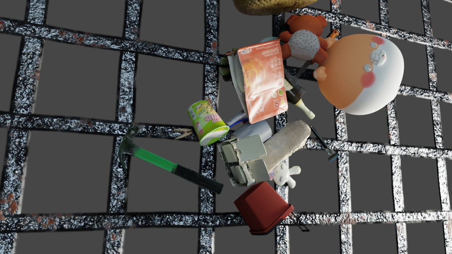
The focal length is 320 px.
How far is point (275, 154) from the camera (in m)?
0.998
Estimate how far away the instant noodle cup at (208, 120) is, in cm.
94.2
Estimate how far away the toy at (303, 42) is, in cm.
104.0
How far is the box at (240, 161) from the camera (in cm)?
92.2
